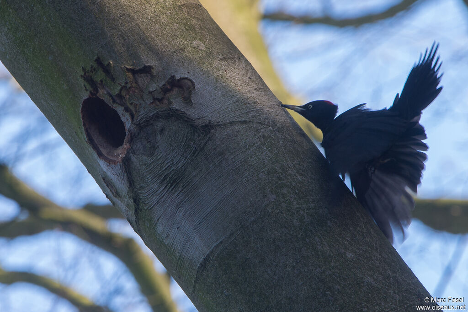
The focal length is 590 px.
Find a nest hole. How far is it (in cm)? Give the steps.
Location: (103, 129)
Endpoints: (89, 97), (117, 160)
Size in pixels = √((117 − 89)² + (160 − 97)²) = 69 px
True size ≈ 12.8 cm
Distance = focal length × true size / size in pixels = 590 × 12.8 / 69 = 109.4 cm
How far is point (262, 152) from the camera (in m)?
0.993
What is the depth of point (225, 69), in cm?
105.3
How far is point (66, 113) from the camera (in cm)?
105.9
